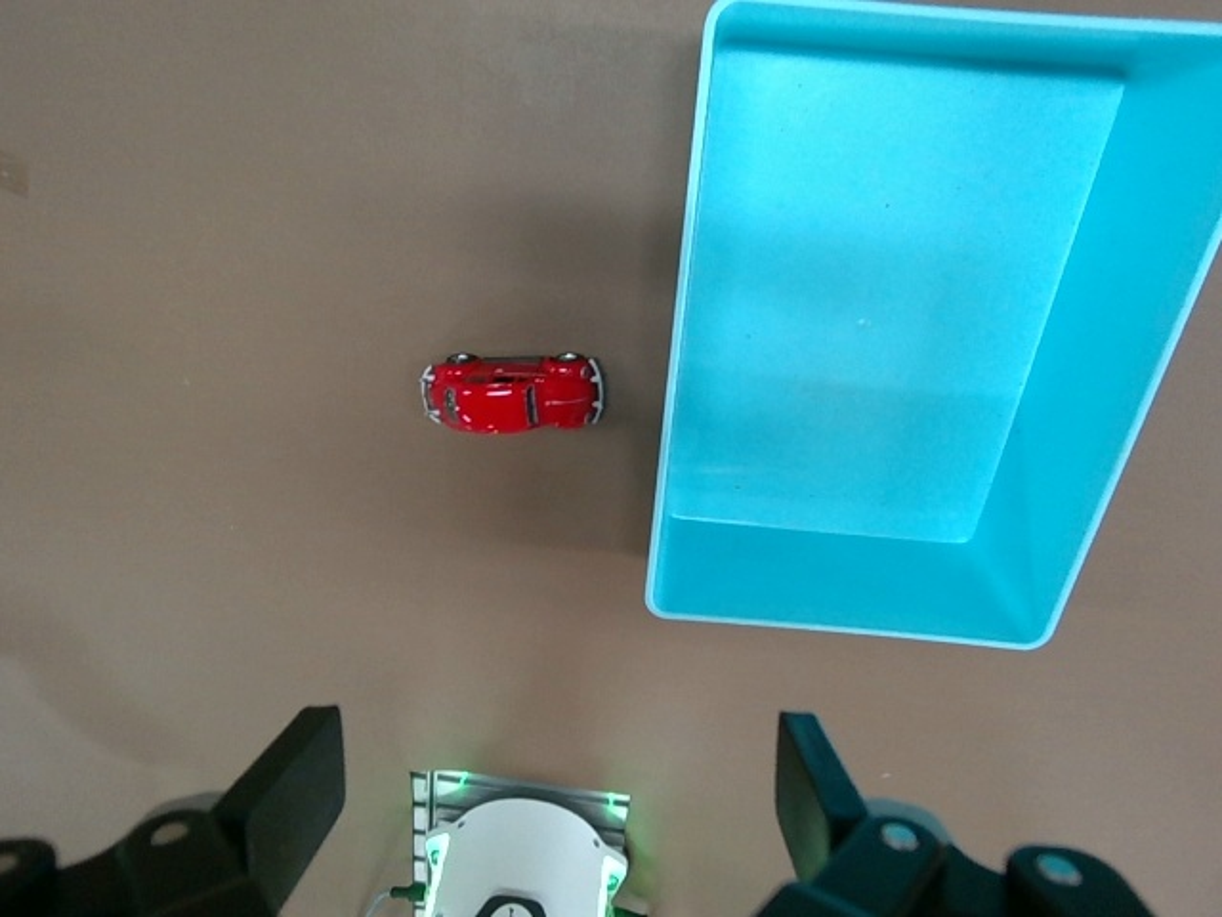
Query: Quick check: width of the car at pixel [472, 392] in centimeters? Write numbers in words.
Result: Five centimetres
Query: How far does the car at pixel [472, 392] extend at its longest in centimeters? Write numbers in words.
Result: Twelve centimetres
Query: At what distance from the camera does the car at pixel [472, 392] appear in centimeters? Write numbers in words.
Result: Forty-six centimetres
